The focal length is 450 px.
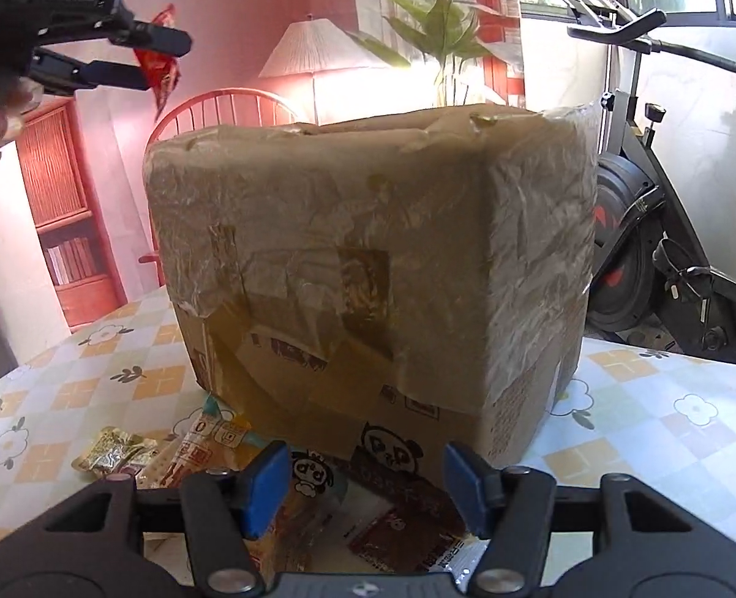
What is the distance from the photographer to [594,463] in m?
0.274

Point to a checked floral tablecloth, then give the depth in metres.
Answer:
(704,437), 0.272 metres

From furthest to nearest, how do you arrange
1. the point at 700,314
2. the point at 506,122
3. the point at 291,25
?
the point at 291,25 → the point at 700,314 → the point at 506,122

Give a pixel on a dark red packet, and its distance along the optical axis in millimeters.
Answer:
[405,538], 242 millimeters

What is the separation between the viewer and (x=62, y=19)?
169 millimetres

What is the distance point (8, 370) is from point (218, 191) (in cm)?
161.3

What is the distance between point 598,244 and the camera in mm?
1186

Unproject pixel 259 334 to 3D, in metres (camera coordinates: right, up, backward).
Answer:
(-0.068, -0.022, -0.282)

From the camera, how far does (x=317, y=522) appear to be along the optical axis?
23.9 centimetres

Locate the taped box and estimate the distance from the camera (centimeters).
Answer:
[368,278], 20.3 centimeters

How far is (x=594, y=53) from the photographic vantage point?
124.9cm

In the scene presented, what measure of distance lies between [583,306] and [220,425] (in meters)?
0.277

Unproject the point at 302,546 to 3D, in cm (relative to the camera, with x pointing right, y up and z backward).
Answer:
(-3.8, -14.0, -23.1)

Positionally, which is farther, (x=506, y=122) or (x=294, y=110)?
(x=294, y=110)

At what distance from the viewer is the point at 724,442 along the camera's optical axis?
0.854ft

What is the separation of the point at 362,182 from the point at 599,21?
3.596ft

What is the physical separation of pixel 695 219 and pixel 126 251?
61.39 inches

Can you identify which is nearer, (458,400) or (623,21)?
(458,400)

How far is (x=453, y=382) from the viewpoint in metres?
0.196

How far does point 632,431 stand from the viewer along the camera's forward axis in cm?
29.5
